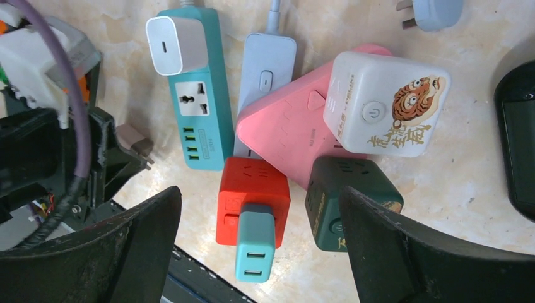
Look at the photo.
Scanning upward from the bottom edge of the image, which of the teal power strip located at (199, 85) or the plug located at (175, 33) do you hit first?
the teal power strip
If the photo were rotated 90 degrees clockwise, which would be further left: the teal power strip or the plug?
the teal power strip
If the camera had to face the plug squarely, which way would it rotate, right or left?
left
